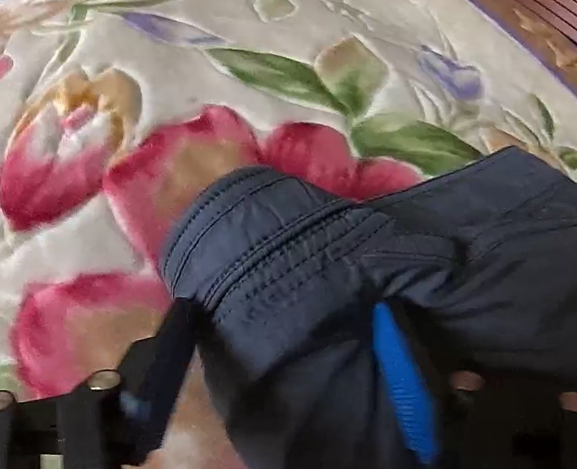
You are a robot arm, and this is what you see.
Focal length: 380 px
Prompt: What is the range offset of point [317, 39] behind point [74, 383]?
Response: 0.169 m

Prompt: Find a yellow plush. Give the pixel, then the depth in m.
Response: not found

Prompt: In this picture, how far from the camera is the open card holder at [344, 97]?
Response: open card holder not found

